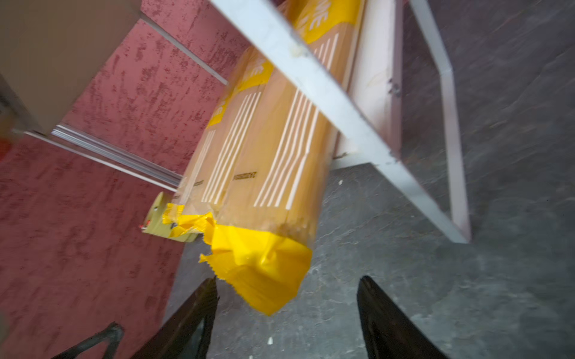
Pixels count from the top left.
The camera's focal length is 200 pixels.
Q1. So which is further, the spot at pixel x=136, y=182 or the spot at pixel x=290, y=152?
A1. the spot at pixel x=136, y=182

Q2. So which is further, the spot at pixel x=321, y=71 or the spot at pixel x=367, y=310?
A2. the spot at pixel x=367, y=310

Q3. So which is further, the spot at pixel x=394, y=82 or the spot at pixel x=304, y=321?
A3. the spot at pixel x=304, y=321

Q4. How far away does the spot at pixel x=71, y=53 sit from the point where this was shot in mm? A rough figure will do.
A4. 188 mm

Q5. So how far is the spot at pixel x=367, y=310 from the spot at pixel x=136, y=182 in mm? A rough figure will do.
A5. 904 mm

Q6. What's the as-the-crow-flies distance from the spot at pixel x=394, y=82 to the spot at pixel x=321, y=71 in mm? A rough figure will do.
A6. 64 mm

Q7. Give the 3D distance separating the spot at pixel x=71, y=53 and the spot at pixel x=304, y=321. (Unit: mm) A rough figure will do.
A7. 372 mm

